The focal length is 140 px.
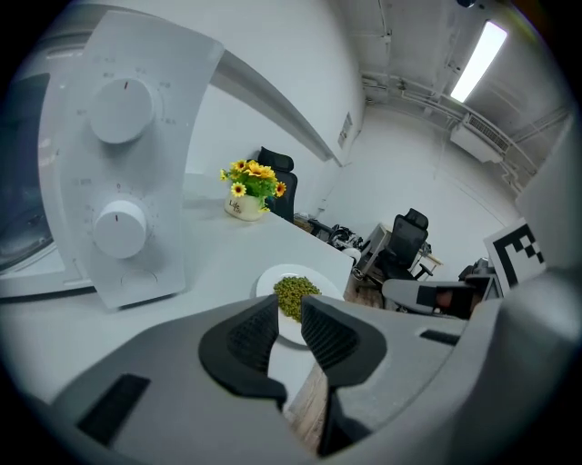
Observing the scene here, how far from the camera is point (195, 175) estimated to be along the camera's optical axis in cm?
71.4

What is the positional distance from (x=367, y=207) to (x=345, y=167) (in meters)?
0.950

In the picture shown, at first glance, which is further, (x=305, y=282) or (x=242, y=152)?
(x=242, y=152)

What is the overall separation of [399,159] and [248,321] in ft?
10.620

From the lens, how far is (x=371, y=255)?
2.077m

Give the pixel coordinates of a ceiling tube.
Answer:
(477, 59)

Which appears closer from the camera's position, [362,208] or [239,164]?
[239,164]

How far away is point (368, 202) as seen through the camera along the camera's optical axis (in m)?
2.467

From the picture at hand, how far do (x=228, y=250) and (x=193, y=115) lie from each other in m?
0.228

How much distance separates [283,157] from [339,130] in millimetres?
1303

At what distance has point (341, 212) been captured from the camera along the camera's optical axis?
2.751 metres

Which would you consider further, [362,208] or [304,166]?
[362,208]

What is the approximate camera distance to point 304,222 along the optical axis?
2.026 meters

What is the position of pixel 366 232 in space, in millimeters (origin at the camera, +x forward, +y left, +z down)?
(2546, -1562, 54)

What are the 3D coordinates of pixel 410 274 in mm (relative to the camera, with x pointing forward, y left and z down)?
(1270, -1435, 539)

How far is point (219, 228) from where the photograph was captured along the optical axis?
310mm

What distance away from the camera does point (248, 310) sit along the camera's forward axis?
0.079 meters

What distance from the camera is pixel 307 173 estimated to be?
6.111 feet
